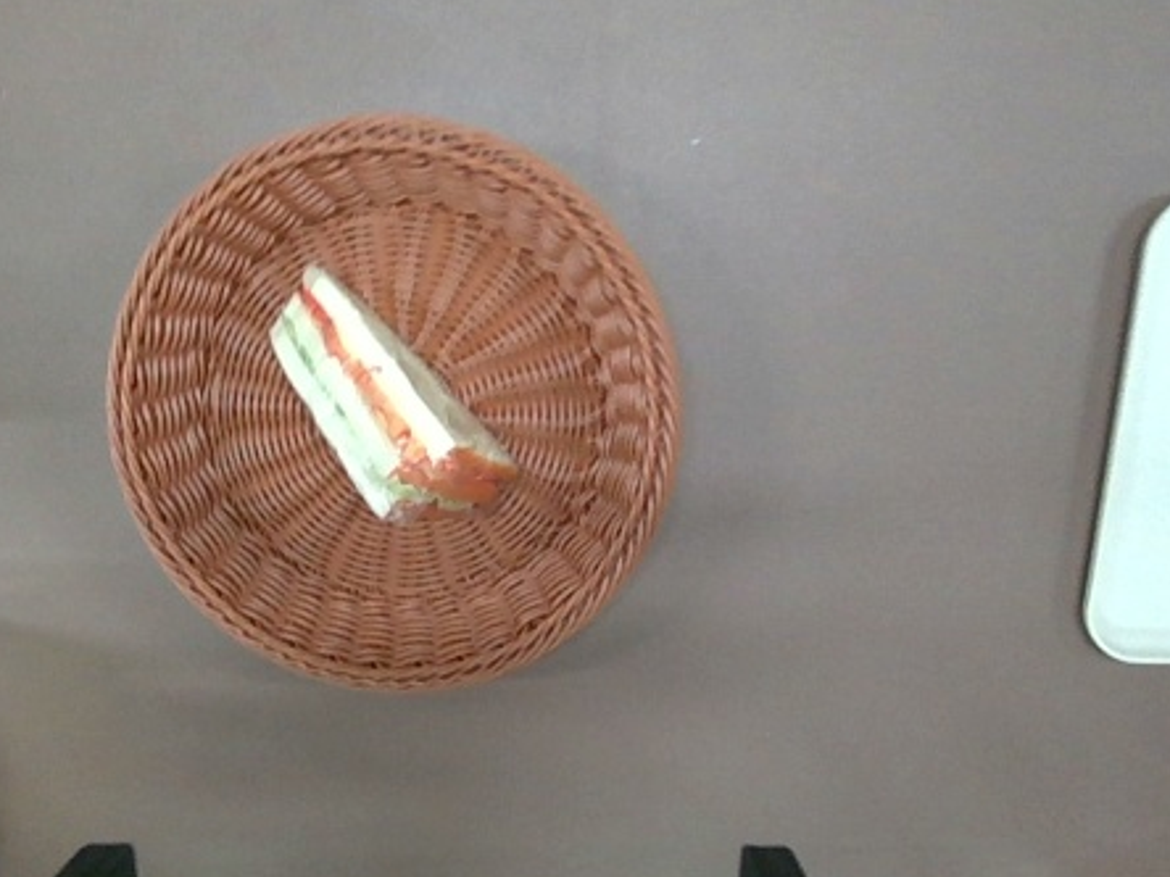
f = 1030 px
Width-wise, the reddish-brown wicker basket at (201, 525) comes in at 29 cm.
In terms of distance to the camera, between the reddish-brown wicker basket at (201, 525) and the sandwich at (383, 396) the larger belongs to the reddish-brown wicker basket.
